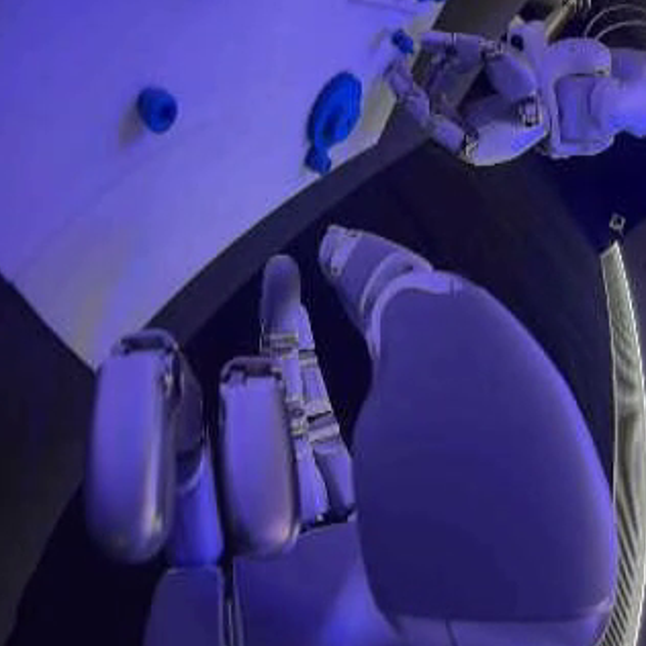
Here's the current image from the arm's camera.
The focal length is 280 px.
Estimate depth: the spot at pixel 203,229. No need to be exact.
0.20 m.
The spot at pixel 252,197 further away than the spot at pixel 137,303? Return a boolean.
True
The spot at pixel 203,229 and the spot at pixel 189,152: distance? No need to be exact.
0.06 m.
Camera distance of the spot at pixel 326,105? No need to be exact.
0.20 m.
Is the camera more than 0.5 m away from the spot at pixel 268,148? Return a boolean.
False
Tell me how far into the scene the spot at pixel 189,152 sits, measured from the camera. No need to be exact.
0.14 m.
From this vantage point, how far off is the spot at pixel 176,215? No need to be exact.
0.16 m.
